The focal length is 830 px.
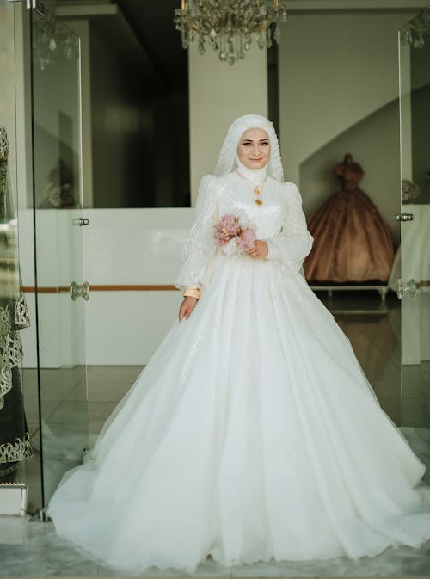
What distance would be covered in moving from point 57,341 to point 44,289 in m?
0.29

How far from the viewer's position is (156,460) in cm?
310

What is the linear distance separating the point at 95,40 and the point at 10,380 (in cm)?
640

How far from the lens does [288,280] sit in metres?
3.57

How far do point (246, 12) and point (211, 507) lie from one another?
3.86 m

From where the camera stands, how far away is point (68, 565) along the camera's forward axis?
2951mm

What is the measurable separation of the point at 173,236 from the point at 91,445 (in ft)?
8.85

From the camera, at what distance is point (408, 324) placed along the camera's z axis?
13.8 ft

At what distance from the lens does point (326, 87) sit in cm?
1053

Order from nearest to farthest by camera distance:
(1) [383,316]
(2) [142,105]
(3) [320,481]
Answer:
(3) [320,481] → (1) [383,316] → (2) [142,105]

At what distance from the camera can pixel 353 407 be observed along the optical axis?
3.34m

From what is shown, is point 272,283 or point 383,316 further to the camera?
point 383,316

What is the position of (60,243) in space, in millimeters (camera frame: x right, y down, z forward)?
(-688, -207, 3709)

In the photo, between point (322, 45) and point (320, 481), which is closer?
point (320, 481)

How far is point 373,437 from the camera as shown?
338 cm

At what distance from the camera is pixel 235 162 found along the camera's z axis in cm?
406

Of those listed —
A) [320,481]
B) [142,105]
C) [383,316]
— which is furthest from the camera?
[142,105]

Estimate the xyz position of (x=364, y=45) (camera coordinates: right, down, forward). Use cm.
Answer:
(187, -307, 1045)

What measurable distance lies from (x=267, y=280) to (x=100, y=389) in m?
2.75

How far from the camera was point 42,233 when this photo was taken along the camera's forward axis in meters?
3.44

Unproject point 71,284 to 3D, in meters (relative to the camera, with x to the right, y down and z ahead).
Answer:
(-0.67, -0.02, 3.88)

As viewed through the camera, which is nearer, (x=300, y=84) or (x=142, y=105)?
(x=300, y=84)

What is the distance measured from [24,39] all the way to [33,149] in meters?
0.58
